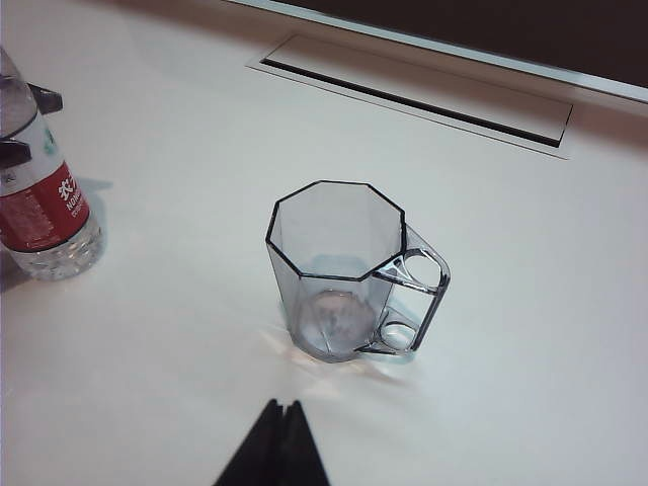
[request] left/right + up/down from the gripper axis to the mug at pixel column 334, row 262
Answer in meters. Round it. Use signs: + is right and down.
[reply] 0.01, 0.10
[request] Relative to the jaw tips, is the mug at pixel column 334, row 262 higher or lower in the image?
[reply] Higher.
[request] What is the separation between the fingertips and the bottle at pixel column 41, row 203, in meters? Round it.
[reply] 0.28
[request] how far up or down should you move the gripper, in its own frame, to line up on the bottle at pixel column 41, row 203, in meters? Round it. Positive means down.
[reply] 0.06
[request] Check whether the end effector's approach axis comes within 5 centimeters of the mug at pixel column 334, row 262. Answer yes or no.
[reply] No.
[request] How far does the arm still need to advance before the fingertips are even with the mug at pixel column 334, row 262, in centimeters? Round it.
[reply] 21
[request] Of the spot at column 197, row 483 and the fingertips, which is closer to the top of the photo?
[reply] The fingertips.
